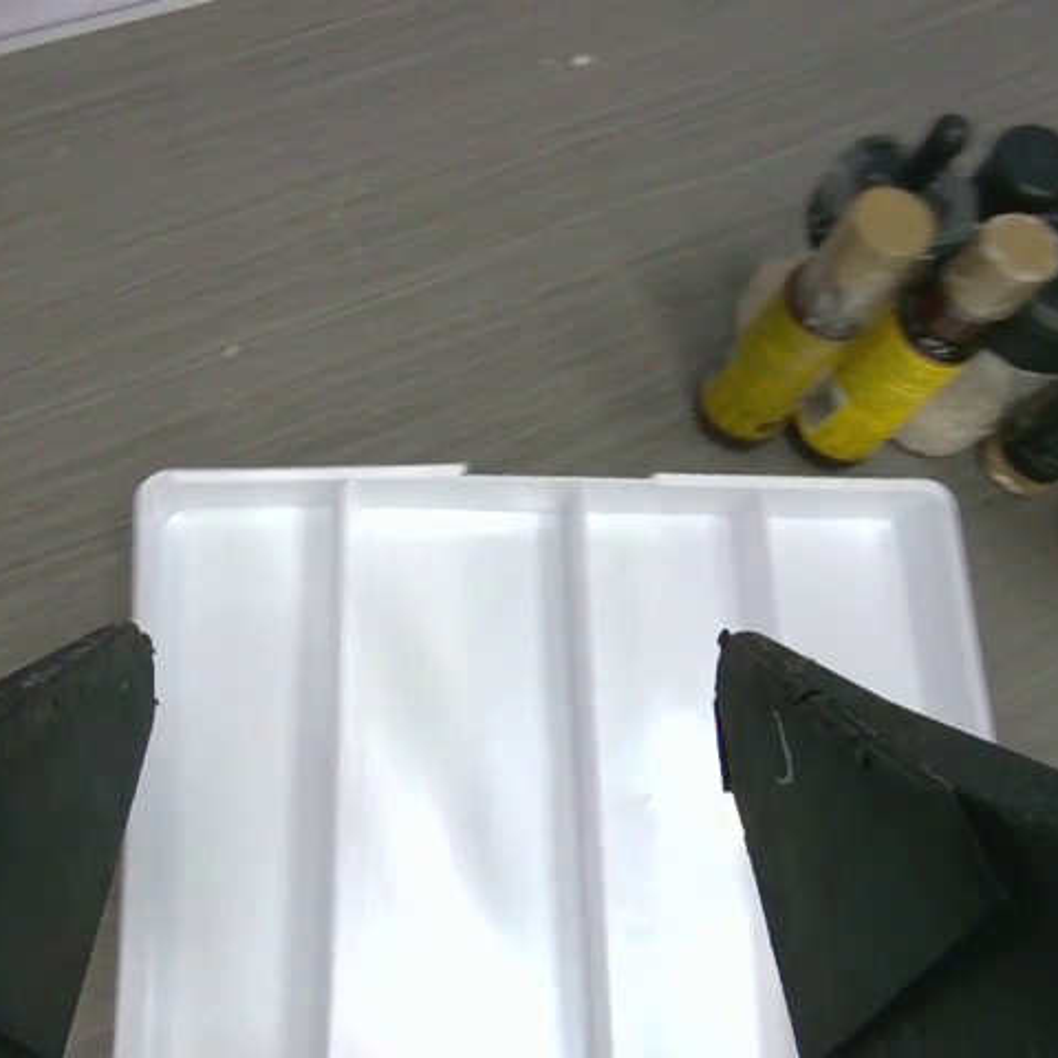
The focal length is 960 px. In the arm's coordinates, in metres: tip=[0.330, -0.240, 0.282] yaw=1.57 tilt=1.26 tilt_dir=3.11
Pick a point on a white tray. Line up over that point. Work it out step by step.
White tray: at (439, 876)
Spot straight below the gripper: (386, 814)
Error right in the picture ≈ 0.021 m
Error up in the picture ≈ -0.024 m
Picture right, in the arm's axes = (cos(yaw), sin(yaw)) = (cos(1.57), sin(1.57)) = (0.001, 1.000)
Picture up, in the arm's axes = (-sin(yaw), cos(yaw)) = (-1.000, 0.001)
Move = error right × picture right + error up × picture up = 0.021 × (0.001, 1.000) + (-0.024) × (-1.000, 0.001) = (0.024, 0.021) m
New position = tip + move = (0.330, -0.240) + (0.024, 0.021) = (0.354, -0.219) m
Length of the move = √(0.024² + 0.021²) = 0.032 m
Lined up before the move (within 0.02 m)? 0.032 ≥ 0.02, so no
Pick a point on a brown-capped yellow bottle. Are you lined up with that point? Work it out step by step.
Brown-capped yellow bottle: at (843, 285)
Spot straight below the gripper: (386, 814)
Error right in the picture ≈ 0.156 m
Error up in the picture ≈ 0.172 m
Picture right, in the arm's axes = (cos(yaw), sin(yaw)) = (cos(1.57), sin(1.57)) = (0.001, 1.000)
Picture up, in the arm's axes = (-sin(yaw), cos(yaw)) = (-1.000, 0.001)
Move = error right × picture right + error up × picture up = 0.156 × (0.001, 1.000) + 0.172 × (-1.000, 0.001) = (-0.172, 0.156) m
New position = tip + move = (0.330, -0.240) + (-0.172, 0.156) = (0.158, -0.084) m
Length of the move = √((-0.172)² + 0.156²) = 0.232 m
Lined up (within 0.02 m)? 0.232 ≥ 0.02, so no
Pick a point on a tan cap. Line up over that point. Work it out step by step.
Tan cap: at (1010, 263)
Spot straight below the gripper: (386, 814)
Error right in the picture ≈ 0.203 m
Error up in the picture ≈ 0.167 m
Picture right, in the arm's axes = (cos(yaw), sin(yaw)) = (cos(1.57), sin(1.57)) = (0.001, 1.000)
Picture up, in the arm's axes = (-sin(yaw), cos(yaw)) = (-1.000, 0.001)
Move = error right × picture right + error up × picture up = 0.203 × (0.001, 1.000) + 0.167 × (-1.000, 0.001) = (-0.167, 0.203) m
New position = tip + move = (0.330, -0.240) + (-0.167, 0.203) = (0.163, -0.037) m
Length of the move = √((-0.167)² + 0.203²) = 0.263 m
Lined up before the move (within 0.02 m)? 0.263 ≥ 0.02, so no
